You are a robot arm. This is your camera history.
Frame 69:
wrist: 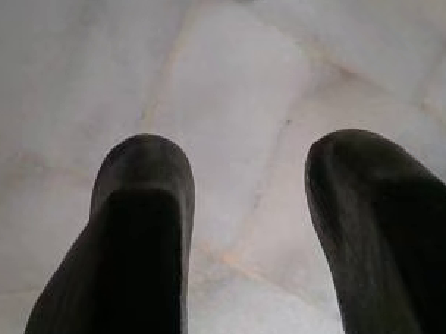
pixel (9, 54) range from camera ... 62.7 centimetres
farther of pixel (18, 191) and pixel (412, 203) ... pixel (18, 191)
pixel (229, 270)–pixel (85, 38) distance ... 30.2 centimetres
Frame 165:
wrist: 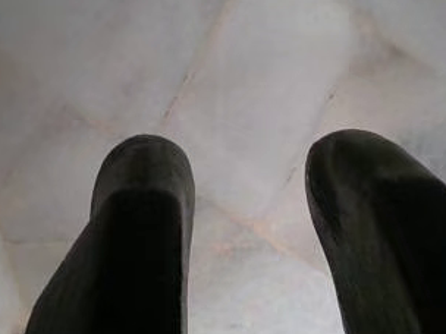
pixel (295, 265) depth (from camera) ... 67.3 centimetres
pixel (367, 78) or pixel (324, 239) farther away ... pixel (367, 78)
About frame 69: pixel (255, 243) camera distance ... 67.4 centimetres
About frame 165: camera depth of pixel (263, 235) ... 66.7 centimetres
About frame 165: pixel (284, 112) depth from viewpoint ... 66.3 centimetres
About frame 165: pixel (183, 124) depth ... 64.8 centimetres
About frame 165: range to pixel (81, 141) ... 63.2 centimetres
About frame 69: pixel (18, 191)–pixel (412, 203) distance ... 60.5 centimetres
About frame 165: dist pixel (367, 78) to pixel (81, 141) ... 32.3 centimetres
